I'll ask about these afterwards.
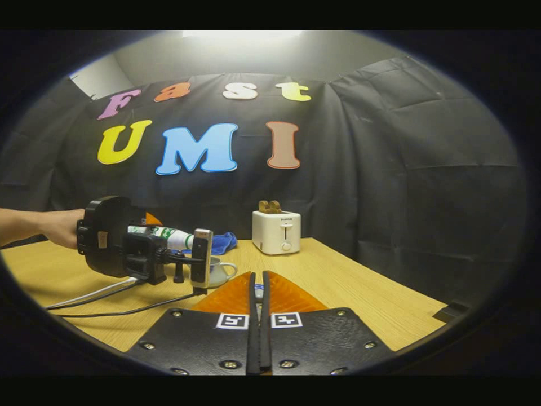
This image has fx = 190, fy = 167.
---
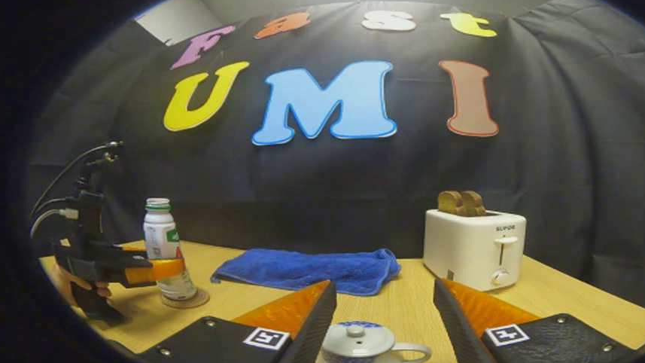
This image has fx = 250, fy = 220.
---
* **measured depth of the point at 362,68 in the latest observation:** 58.6 cm
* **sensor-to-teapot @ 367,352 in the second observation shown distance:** 11.9 cm
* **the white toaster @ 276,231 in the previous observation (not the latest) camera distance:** 52.6 cm
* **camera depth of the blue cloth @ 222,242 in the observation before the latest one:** 58.7 cm
